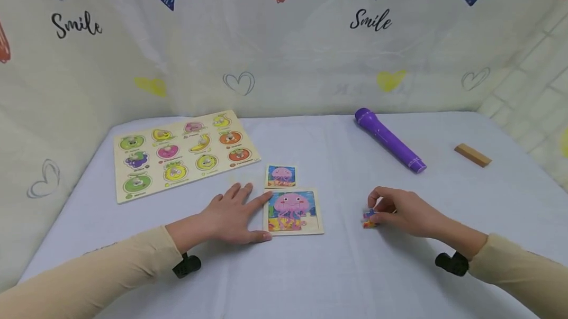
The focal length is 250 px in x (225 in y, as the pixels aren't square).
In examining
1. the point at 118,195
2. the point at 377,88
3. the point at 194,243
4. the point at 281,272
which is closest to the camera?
the point at 194,243

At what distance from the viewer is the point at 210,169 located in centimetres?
54.7

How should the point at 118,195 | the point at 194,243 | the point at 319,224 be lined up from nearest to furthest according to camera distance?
the point at 194,243
the point at 319,224
the point at 118,195

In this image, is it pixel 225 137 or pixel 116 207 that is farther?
pixel 225 137

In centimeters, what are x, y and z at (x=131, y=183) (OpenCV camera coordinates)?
(-31.4, 5.5, 52.4)

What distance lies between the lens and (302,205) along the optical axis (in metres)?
0.483

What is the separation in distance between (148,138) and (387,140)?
57.9 centimetres

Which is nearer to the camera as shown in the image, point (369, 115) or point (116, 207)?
point (116, 207)

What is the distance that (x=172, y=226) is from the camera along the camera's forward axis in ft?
1.101

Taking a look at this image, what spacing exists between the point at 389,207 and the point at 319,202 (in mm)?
129

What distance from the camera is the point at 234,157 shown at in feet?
1.880

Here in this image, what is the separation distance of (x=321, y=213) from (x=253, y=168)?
18.8 cm

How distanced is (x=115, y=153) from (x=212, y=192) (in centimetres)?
26.9

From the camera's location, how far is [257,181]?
52.9cm

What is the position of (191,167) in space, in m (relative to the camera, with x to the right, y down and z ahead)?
(-0.202, 0.021, 0.551)

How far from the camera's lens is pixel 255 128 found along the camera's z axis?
0.648m

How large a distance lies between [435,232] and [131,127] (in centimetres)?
70.7

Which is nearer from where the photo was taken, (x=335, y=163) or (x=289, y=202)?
(x=289, y=202)

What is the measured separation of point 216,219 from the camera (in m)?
0.368

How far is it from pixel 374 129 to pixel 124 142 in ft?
1.994

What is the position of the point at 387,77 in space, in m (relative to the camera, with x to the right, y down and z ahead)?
(0.267, -0.236, 0.635)

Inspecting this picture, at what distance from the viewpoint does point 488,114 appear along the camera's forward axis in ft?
2.230

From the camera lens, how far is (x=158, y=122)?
2.182 feet
